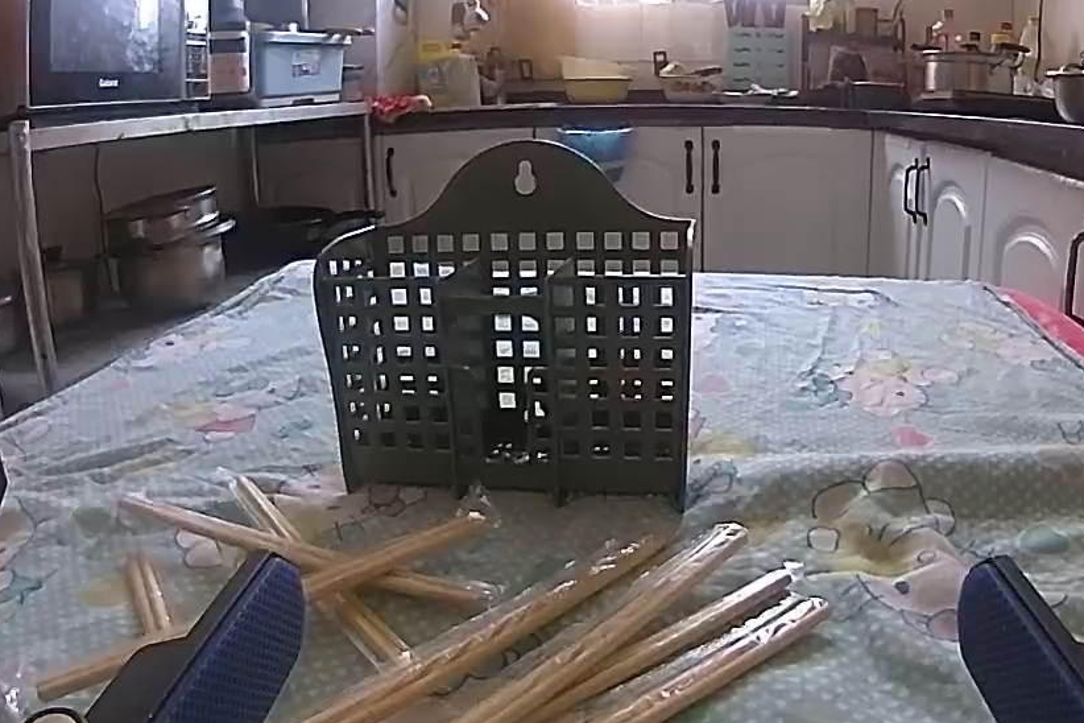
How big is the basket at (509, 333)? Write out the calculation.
Actual size ≈ 17.5 cm
Opposite edges: (496, 487), (510, 143)
Size in pixels = √((510 - 496)² + (487 - 143)²) = 344 px
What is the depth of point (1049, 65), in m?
1.875
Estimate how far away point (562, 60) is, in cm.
235.0
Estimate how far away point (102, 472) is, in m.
0.387
